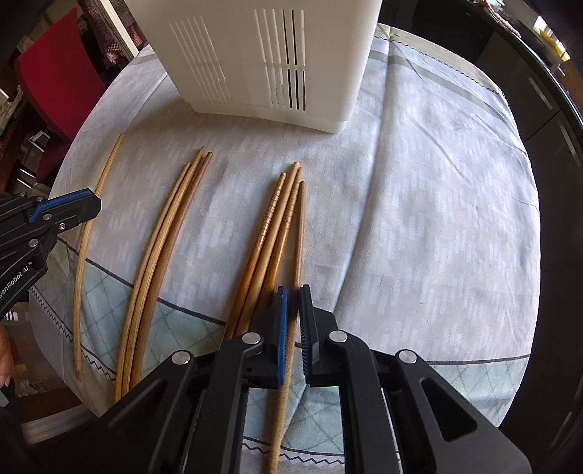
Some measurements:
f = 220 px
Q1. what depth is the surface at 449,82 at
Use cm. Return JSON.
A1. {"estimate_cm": 16}

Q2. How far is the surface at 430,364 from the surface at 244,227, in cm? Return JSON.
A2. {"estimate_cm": 16}

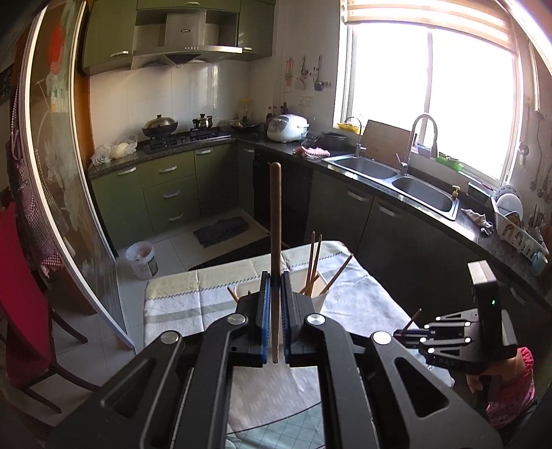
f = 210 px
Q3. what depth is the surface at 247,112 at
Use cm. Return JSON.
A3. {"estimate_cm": 206}

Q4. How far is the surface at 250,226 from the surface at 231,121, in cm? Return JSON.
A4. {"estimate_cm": 113}

